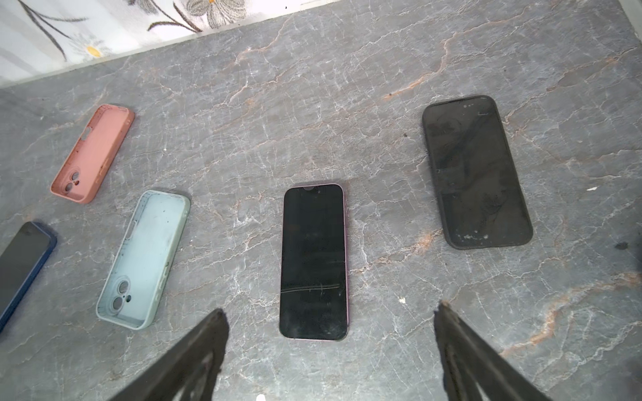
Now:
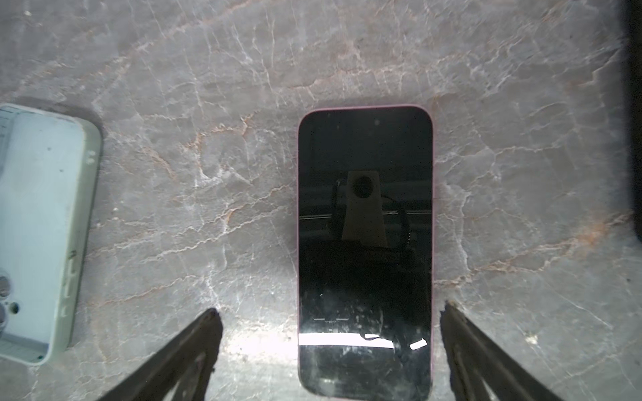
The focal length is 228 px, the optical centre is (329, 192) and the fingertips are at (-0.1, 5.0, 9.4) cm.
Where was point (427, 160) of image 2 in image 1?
[340, 209]
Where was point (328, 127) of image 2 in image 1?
[297, 195]
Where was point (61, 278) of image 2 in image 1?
[159, 278]
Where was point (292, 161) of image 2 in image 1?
[281, 212]
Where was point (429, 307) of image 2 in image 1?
[345, 284]
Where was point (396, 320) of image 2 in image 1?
[329, 290]
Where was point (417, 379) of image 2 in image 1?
[340, 323]
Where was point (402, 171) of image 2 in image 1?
[330, 214]
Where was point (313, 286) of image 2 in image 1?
[288, 276]
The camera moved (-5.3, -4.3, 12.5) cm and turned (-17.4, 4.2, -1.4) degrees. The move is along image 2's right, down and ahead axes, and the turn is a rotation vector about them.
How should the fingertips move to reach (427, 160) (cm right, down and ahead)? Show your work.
In image 1: (340, 209)
Lens distortion: small
Without the rotation = (340, 209) rotated by (17.4, -4.2, 1.4) degrees = (324, 139)
Shift in x = 324 - 427 = -103 px
Pixels from centre = 324 - 329 = -5 px
Depth = (focal length * move right - pixels from centre * move ahead) / shift = (228 * (-5.3) - (-5) * 12.5) / (-103) = (-1208.4 - (-62.5)) / (-103) = -1145.9 / (-103) = 11.1 cm
Right of the camera ≈ 4.8 cm
Down from the camera ≈ -1.4 cm
Offset = (right, down, depth) - fingertips = (4.8, -1.4, 11.1) - (-0.1, 5.0, 9.4) = (4.9, -6.4, 1.7) cm
Between the fingers? no
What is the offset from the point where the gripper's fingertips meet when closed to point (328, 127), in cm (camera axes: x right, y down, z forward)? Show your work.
In image 1: (297, 195)
Lens distortion: small
Without the rotation = (297, 195) rotated by (17.4, -4.2, 1.4) degrees = (279, 122)
Shift in x = 279 - 328 = -49 px
Pixels from centre = 279 - 329 = -50 px
Depth = (focal length * move right - pixels from centre * move ahead) / shift = (228 * (-5.3) - (-50) * 12.5) / (-49) = (-1208.4 - (-625)) / (-49) = -583.4 / (-49) = 11.9 cm
Right of the camera ≈ 0.0 cm
Down from the camera ≈ -3.2 cm
Offset = (right, down, depth) - fingertips = (0.0, -3.2, 11.9) - (-0.1, 5.0, 9.4) = (0.1, -8.2, 2.5) cm
Between the fingers? no
